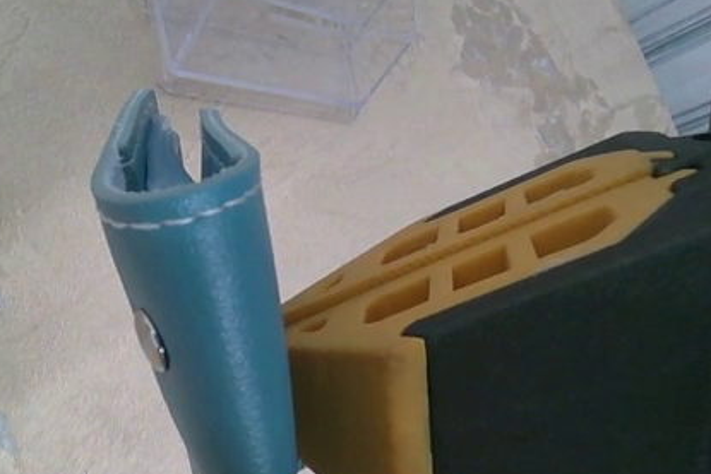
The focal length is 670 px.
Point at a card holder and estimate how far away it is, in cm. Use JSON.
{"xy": [209, 319], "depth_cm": 6.1}
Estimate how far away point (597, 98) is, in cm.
47.7
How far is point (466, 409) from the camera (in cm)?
7.8
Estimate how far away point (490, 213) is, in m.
0.107
